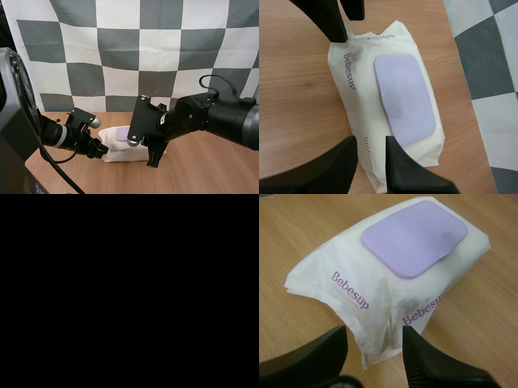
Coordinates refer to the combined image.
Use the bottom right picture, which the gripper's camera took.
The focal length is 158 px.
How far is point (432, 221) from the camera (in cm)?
16.7
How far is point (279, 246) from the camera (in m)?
0.20
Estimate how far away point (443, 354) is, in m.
0.06
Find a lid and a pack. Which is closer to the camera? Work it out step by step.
Lid: pixel (414, 237), depth ≈ 14.9 cm
Pack: pixel (380, 294), depth ≈ 12.8 cm
Comparison: 12.8 < 14.9
Answer: pack
